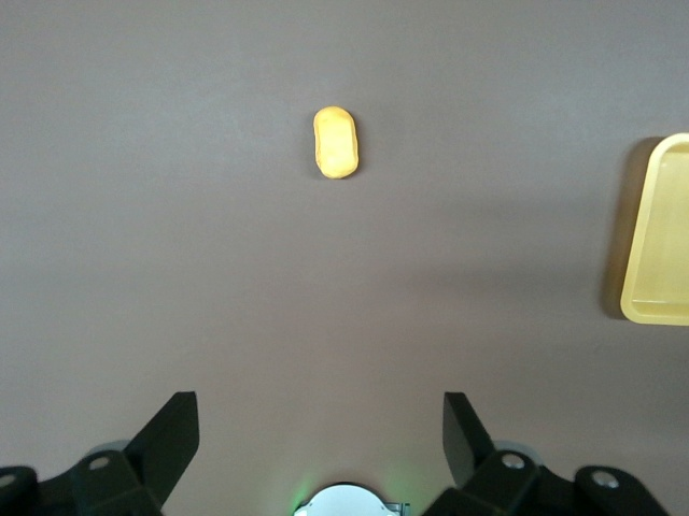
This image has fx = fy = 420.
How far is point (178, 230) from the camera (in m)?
0.63
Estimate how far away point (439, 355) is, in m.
0.64
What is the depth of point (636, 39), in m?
0.53
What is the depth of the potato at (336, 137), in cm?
51.9
